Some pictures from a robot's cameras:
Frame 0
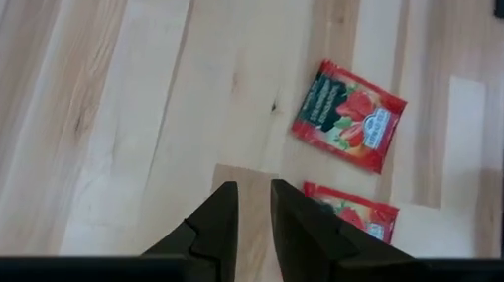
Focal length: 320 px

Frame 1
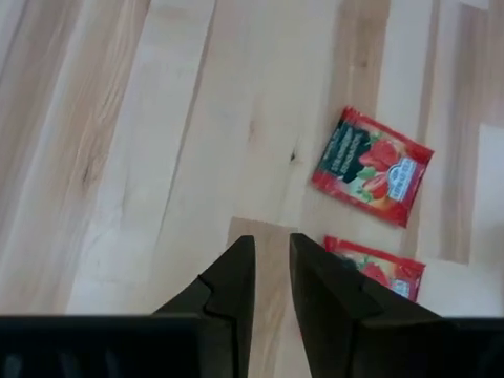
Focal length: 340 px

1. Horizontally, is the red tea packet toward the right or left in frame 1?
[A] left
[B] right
B
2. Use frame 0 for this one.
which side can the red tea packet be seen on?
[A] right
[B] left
A
